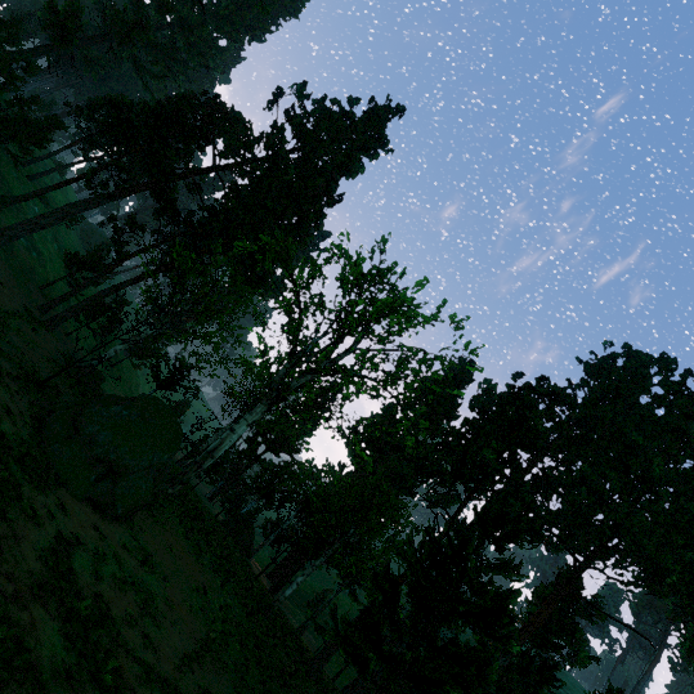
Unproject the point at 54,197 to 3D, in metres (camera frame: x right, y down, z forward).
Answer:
(-45.69, -23.37, 63.14)

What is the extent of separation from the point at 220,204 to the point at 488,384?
3718cm

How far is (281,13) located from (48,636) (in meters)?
99.1

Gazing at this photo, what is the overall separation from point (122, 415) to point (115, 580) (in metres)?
8.58

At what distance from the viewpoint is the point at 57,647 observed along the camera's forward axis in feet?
30.8

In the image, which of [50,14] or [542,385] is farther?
[50,14]

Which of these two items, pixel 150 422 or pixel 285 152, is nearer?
pixel 150 422

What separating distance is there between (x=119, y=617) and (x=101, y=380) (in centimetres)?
2101

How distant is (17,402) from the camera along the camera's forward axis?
681 inches

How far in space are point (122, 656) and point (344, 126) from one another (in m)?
44.7

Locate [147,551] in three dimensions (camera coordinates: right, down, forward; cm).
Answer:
(-895, 914, 1833)

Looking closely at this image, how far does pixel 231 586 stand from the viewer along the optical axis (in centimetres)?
2153

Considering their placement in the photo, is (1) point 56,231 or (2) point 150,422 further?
(1) point 56,231

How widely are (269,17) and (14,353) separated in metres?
80.3

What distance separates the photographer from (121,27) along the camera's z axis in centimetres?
6034

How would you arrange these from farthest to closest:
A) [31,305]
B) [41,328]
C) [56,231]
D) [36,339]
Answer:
[56,231]
[31,305]
[41,328]
[36,339]

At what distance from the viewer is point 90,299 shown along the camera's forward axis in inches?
1338

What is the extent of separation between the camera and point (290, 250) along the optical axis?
28364mm

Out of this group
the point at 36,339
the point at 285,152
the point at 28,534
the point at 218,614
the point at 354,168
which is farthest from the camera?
the point at 354,168

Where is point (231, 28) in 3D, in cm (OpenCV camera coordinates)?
(-2026, -5544, 7085)

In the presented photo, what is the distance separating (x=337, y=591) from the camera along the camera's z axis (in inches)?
1074

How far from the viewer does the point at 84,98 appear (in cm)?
7764

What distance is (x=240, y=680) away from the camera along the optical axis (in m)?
17.0
